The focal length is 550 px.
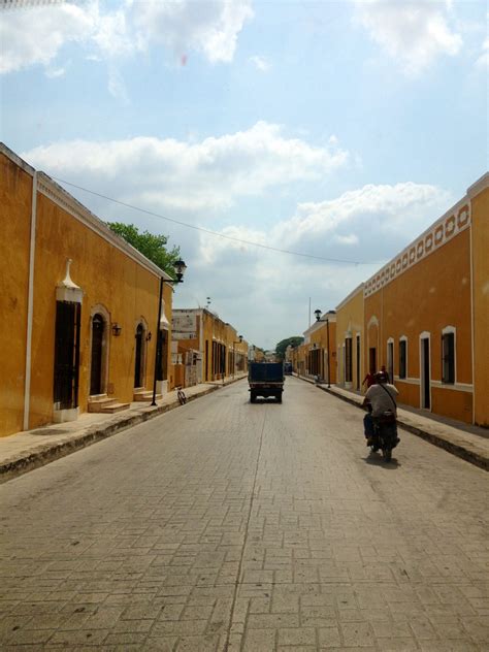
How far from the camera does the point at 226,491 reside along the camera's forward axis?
684 centimetres

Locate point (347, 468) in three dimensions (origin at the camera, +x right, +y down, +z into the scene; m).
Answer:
(1.58, 2.21, 8.48)

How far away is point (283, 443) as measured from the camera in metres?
11.1

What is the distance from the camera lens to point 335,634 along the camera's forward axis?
3193 mm

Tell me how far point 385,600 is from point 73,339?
438 inches

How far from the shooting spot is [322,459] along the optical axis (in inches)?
363

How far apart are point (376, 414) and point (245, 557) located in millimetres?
5573

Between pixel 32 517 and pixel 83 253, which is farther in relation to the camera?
pixel 83 253

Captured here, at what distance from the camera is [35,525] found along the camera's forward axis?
217 inches

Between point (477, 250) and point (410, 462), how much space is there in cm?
683

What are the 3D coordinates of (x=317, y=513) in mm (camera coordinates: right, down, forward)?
(776, 1998, 5859)

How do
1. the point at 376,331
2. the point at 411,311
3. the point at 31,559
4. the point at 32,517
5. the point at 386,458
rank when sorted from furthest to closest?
the point at 376,331, the point at 411,311, the point at 386,458, the point at 32,517, the point at 31,559

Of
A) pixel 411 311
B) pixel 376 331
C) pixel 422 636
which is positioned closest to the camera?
pixel 422 636

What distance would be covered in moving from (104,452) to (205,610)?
7.17 m

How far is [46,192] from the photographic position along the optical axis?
1238 cm

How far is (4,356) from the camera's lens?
10.4 m

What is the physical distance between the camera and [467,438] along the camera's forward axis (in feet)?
36.6

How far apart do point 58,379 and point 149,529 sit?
27.4 feet

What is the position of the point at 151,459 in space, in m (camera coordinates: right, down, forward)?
(-1.58, 2.26, 9.30)

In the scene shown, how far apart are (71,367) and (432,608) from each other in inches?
445

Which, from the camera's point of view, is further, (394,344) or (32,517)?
(394,344)

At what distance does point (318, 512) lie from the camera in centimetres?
590

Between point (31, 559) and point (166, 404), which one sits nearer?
point (31, 559)
